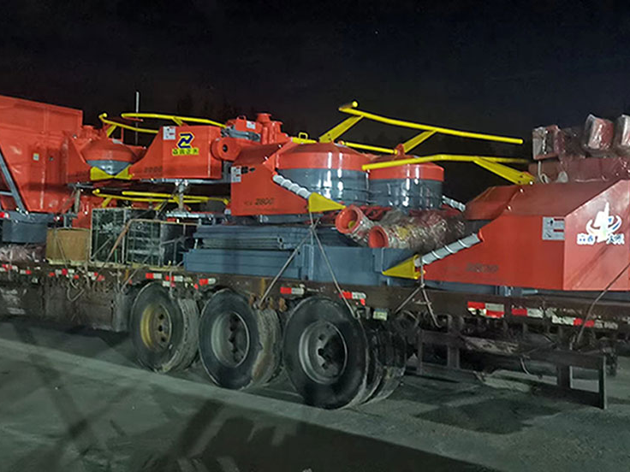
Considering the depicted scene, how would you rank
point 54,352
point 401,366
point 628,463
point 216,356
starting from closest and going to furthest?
point 628,463 < point 401,366 < point 216,356 < point 54,352

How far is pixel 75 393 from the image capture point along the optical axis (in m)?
8.30

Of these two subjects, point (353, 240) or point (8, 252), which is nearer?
point (353, 240)

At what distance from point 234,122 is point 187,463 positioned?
558 centimetres

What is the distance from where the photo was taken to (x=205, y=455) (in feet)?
20.1

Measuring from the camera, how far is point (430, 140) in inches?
1216

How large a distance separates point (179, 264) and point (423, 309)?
4.09 m

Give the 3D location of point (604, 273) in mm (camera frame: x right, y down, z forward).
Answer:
(2325, 299, 6355)

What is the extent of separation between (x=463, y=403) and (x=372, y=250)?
2.03 meters

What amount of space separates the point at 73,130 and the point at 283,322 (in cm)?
702

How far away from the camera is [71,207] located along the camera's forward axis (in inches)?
531

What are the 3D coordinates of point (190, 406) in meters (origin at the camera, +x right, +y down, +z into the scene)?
(-1.27, 1.74, 7.87)

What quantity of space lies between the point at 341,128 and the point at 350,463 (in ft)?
15.4

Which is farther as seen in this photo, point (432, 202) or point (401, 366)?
point (432, 202)

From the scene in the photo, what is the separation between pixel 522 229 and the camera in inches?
253

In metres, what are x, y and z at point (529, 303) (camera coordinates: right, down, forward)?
(1.76, 0.56, 6.46)

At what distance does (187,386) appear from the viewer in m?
8.92

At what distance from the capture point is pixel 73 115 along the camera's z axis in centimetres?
1387

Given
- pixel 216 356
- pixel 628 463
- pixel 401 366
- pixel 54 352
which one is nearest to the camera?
pixel 628 463

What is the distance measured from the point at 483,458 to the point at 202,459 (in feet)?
7.35

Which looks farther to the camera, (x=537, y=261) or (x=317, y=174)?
(x=317, y=174)

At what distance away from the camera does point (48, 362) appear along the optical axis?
10175 mm

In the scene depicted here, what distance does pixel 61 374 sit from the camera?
30.9 feet
